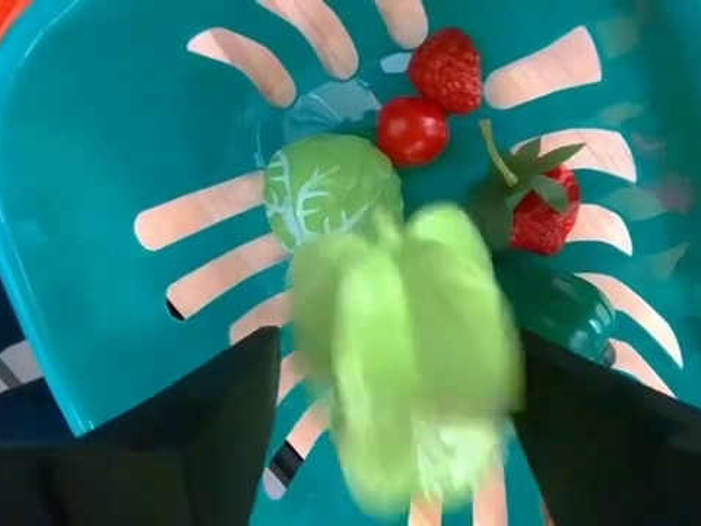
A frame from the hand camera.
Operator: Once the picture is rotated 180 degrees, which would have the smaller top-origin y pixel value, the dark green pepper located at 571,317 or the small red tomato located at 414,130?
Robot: The dark green pepper
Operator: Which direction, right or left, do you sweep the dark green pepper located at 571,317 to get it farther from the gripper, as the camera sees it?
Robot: Right
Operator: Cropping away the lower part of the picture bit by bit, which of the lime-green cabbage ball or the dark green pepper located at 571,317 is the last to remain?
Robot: The lime-green cabbage ball
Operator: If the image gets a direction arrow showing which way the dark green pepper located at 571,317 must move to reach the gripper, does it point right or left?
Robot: Left
